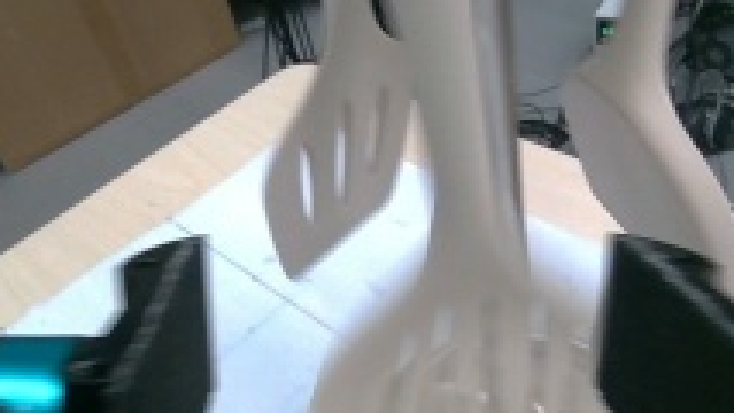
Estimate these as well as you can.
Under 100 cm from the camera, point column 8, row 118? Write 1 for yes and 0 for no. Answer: 0
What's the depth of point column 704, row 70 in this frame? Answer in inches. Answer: 63.2 in.
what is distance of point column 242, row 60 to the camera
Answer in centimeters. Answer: 210.1 cm.
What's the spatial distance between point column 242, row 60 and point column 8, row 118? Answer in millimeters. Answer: 636 mm.
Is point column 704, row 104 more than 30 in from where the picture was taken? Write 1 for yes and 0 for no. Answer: 1
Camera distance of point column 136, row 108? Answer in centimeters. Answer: 201.5 cm.
